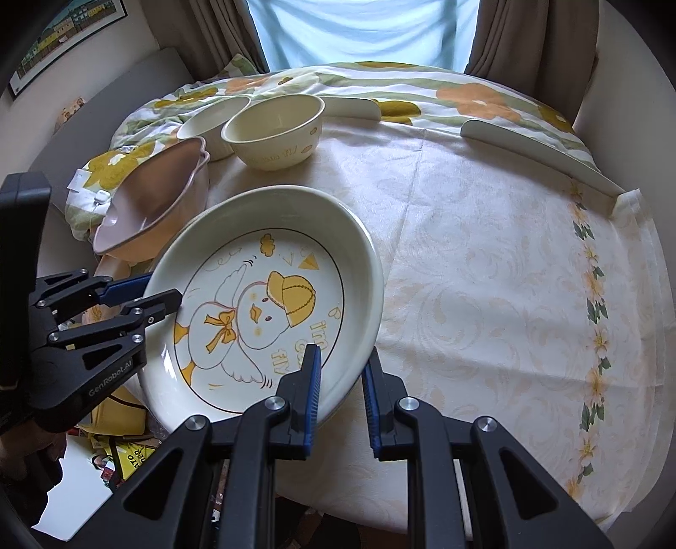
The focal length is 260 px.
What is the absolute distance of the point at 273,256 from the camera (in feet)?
0.559

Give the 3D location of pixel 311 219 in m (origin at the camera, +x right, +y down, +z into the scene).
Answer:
(-0.017, -0.044, 0.160)

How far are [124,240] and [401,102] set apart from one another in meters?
0.760

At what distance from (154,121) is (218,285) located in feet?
3.454

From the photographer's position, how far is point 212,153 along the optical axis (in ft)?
0.900

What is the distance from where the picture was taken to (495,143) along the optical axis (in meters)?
0.234

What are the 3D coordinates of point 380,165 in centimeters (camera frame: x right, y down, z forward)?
(4.3, -12.7, 24.4)

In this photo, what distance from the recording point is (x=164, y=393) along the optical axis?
0.128 meters

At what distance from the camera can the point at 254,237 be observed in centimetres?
18.1

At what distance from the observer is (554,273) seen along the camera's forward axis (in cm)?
17.3

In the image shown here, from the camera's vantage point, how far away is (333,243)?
15.3 cm

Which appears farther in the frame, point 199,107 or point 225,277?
point 199,107

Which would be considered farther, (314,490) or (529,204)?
(529,204)

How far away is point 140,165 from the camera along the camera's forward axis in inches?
9.04

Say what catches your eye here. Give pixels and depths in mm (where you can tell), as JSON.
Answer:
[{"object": "tablecloth", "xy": [485, 253], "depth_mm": 189}, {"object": "window", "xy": [359, 30]}]

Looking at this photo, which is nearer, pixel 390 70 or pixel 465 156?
pixel 465 156

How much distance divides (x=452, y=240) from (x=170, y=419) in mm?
238

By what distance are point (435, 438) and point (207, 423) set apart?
2.71 inches
